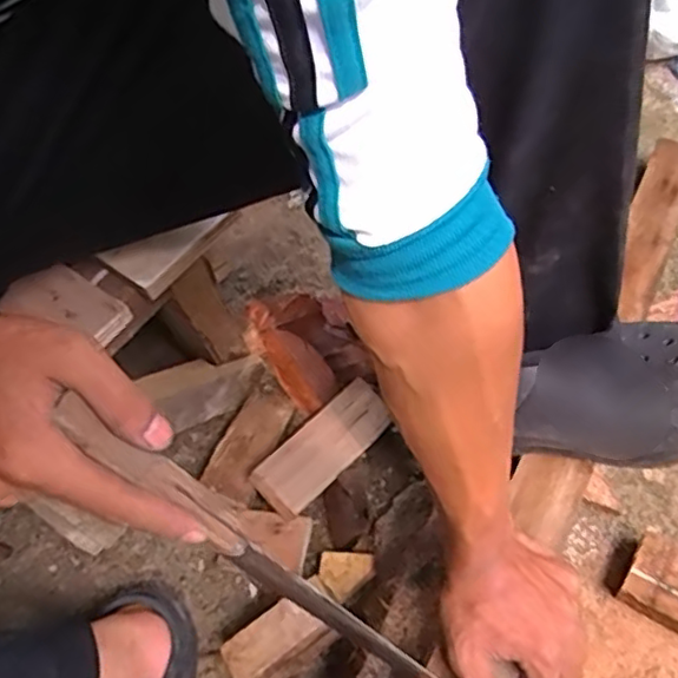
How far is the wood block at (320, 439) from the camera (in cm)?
68.0
